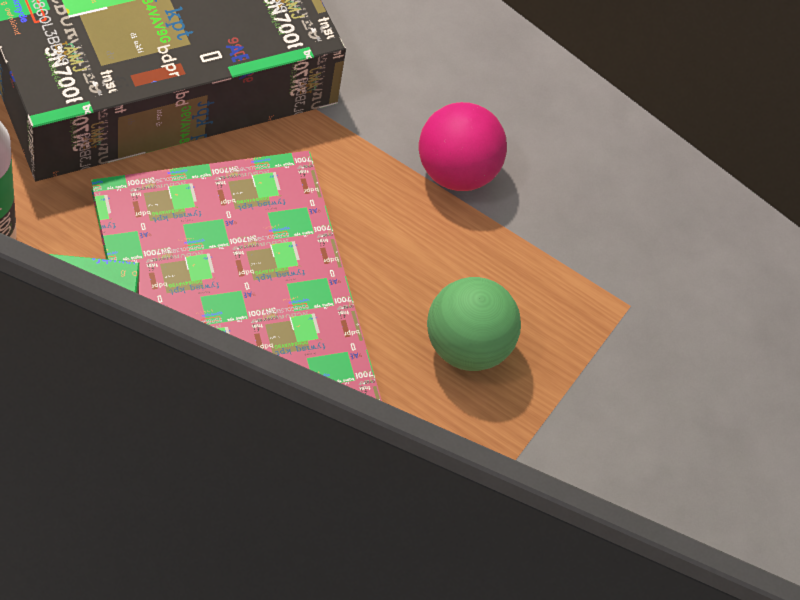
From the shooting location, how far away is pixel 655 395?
118.9 centimetres

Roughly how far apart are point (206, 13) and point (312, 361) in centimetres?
24.2

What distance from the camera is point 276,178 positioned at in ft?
4.023

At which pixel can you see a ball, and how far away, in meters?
[474, 323], 1.138 meters

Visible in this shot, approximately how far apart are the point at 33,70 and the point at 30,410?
552 mm

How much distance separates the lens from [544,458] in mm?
1156

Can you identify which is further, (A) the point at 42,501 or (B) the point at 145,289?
(B) the point at 145,289

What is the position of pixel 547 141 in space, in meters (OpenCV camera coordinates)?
(0.098, -0.105, 1.285)

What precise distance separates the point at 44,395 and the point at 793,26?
2.903ft

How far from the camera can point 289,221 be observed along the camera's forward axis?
3.969ft

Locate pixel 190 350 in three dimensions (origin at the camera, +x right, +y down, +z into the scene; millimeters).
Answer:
(-65, 16, 599)

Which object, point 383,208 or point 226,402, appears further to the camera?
point 383,208

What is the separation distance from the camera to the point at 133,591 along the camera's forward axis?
2.515ft

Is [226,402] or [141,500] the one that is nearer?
[226,402]

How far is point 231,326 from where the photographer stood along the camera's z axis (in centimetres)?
116.3

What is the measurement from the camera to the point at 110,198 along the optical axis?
1202 millimetres

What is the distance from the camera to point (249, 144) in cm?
125.2

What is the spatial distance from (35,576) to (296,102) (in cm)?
52.8
